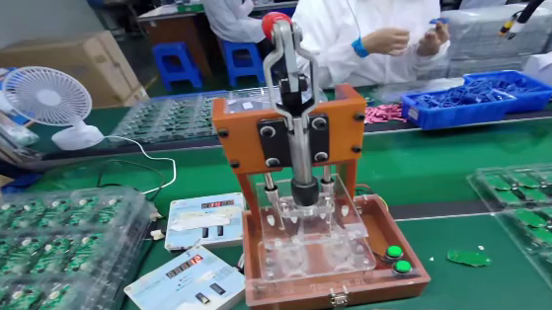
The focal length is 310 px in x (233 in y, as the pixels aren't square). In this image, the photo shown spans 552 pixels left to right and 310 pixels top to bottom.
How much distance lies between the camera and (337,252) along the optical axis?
0.32 metres

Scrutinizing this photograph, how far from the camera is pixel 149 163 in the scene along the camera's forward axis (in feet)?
2.43

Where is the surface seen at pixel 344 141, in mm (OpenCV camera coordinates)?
(61, -14, 281)

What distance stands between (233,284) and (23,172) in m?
0.77

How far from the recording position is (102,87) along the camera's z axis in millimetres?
2030

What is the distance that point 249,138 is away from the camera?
0.880 feet

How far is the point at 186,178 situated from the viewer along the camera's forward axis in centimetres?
65.4

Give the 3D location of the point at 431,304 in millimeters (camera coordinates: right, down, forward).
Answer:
(183, 229, 308)

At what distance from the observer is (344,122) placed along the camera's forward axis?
26.9cm

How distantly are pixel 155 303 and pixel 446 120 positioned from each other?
27.92 inches

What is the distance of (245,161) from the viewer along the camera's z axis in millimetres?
285

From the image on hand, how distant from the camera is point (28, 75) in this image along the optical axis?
739mm

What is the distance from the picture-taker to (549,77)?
782 mm

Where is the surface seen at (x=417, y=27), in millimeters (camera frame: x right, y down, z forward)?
(396, -456, 978)

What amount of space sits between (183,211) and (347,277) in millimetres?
297
